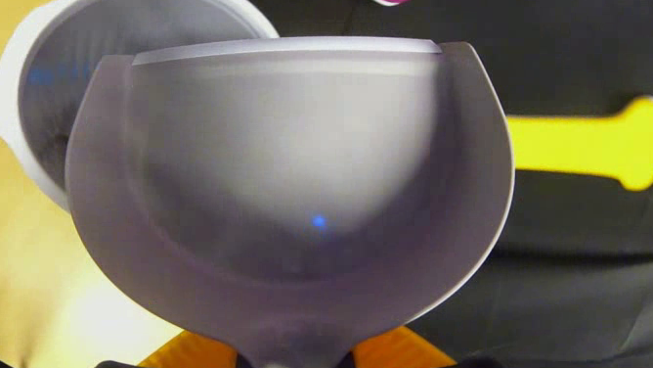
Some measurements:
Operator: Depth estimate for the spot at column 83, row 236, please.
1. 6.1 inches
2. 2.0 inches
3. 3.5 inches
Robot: 3
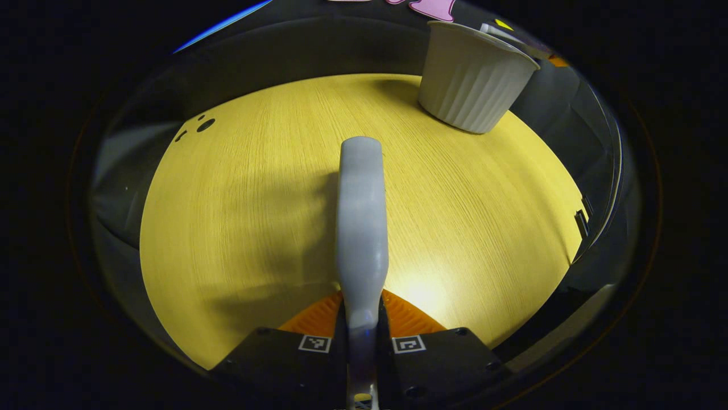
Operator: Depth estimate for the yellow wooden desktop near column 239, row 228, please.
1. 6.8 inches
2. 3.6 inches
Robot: 1
